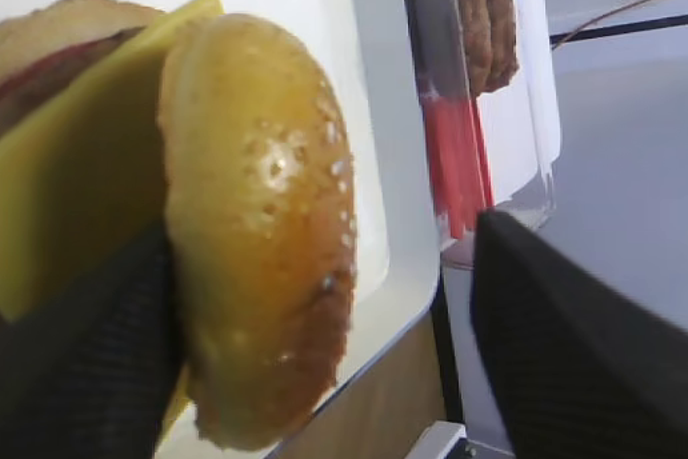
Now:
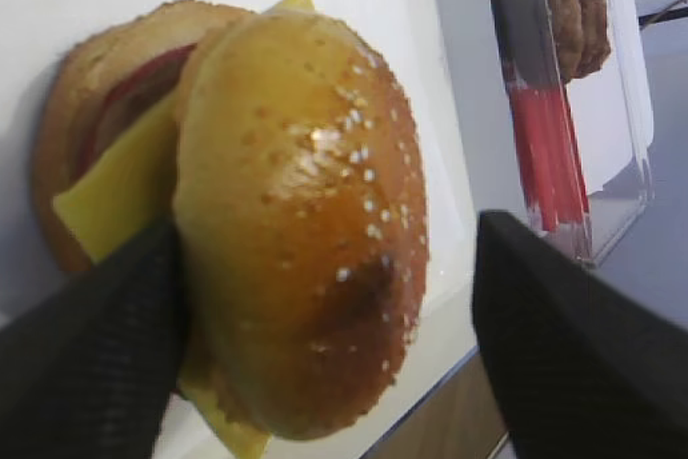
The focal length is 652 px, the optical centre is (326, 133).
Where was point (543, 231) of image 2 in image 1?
[452, 239]
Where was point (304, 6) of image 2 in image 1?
[215, 9]
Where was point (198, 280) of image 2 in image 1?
moved
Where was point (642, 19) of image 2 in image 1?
[554, 38]
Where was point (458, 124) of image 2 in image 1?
[372, 132]
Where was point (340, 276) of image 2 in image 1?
moved
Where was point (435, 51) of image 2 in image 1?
[352, 59]
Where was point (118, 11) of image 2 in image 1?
[15, 3]
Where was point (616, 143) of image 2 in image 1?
[522, 155]
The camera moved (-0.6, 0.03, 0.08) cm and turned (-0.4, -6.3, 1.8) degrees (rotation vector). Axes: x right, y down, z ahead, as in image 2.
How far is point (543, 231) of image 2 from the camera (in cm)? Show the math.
Same point in image 1: (452, 239)
Lens distortion: small
Without the rotation = (452, 239) rotated by (0.4, 6.3, -1.8) degrees = (531, 232)
Disparity in x = 531 - 543 = -12 px
Pixels from centre = 531 - 326 = 205 px
Depth = (focal length × move right - pixels from centre × move ahead) / disparity = (652 × (-0.6) - 205 × 0.08) / (-12) = (-391.2 - 16.4) / (-12) = -407.6 / (-12) = 34.0 cm
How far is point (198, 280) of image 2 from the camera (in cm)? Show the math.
Same point in image 1: it moved, so can't triangulate
Depth ≈ 11.0 cm
